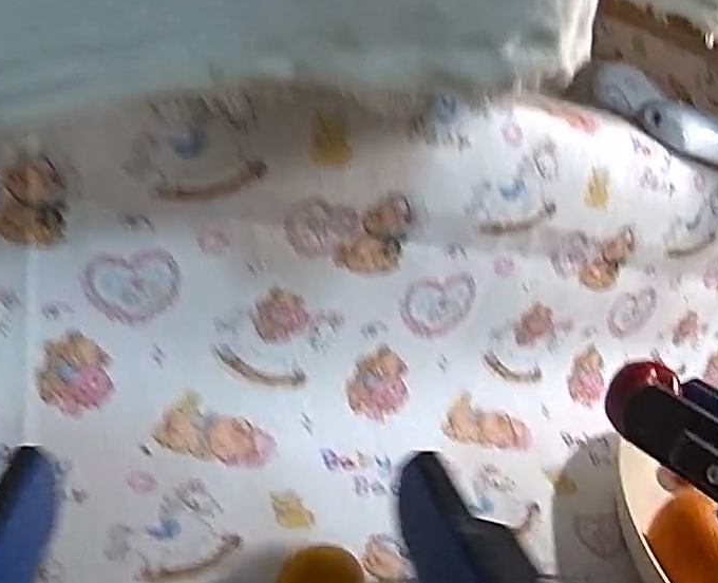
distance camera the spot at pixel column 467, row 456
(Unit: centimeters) Around 29 centimeters.
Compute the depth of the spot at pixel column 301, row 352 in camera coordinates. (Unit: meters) Around 0.27 meters.
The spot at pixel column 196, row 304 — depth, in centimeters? Around 24 centimeters.
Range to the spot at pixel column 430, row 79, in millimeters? Around 122 millimeters.
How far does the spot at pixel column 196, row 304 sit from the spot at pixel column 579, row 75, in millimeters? Around 263 millimeters.
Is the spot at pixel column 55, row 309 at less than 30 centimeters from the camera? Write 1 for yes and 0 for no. 1
